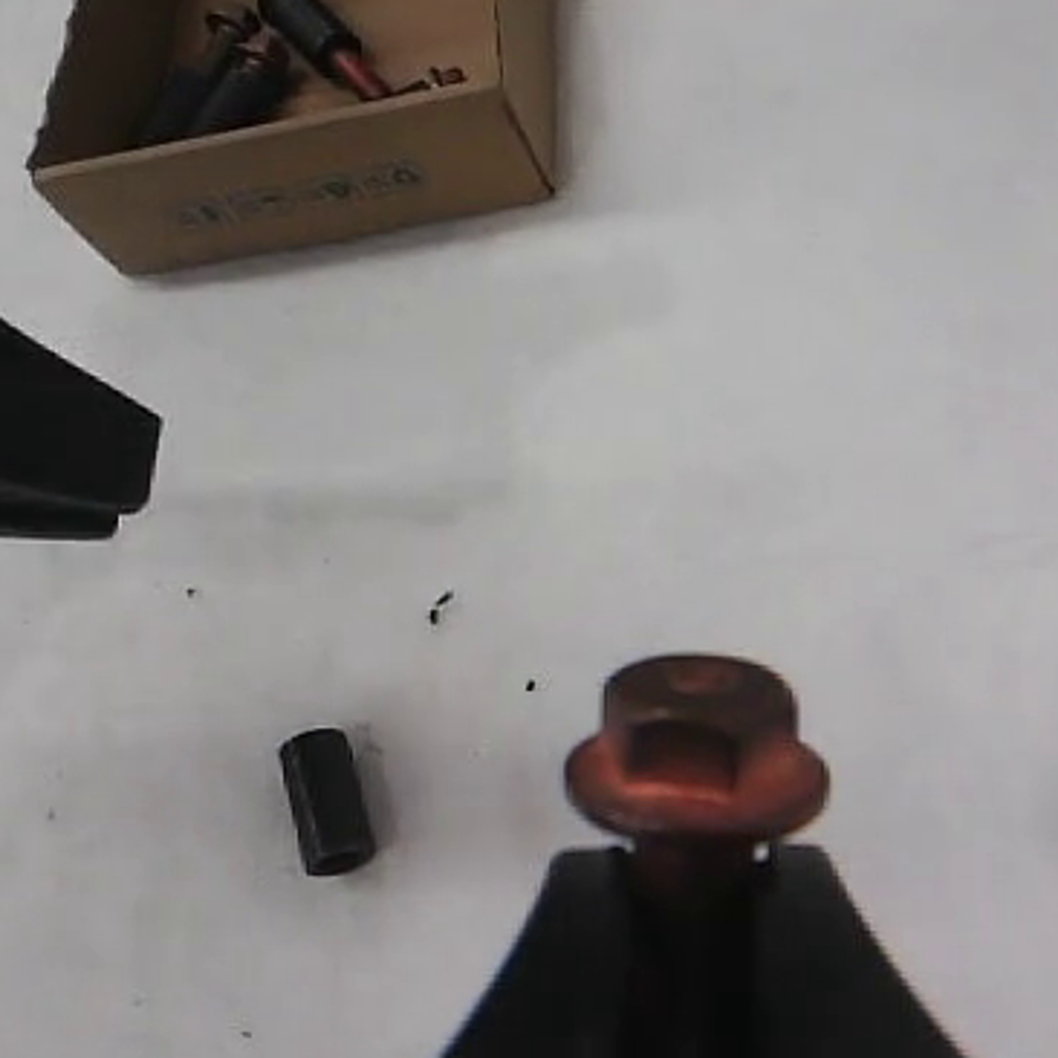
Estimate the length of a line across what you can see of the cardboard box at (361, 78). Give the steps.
Real size ≈ 15.1 cm
Endpoints: (56, 78), (553, 78)
Apparent size = 553 - 56 = 497 px
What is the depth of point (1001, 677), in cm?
34.3
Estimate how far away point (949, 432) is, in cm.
37.4
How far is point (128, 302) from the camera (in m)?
0.453
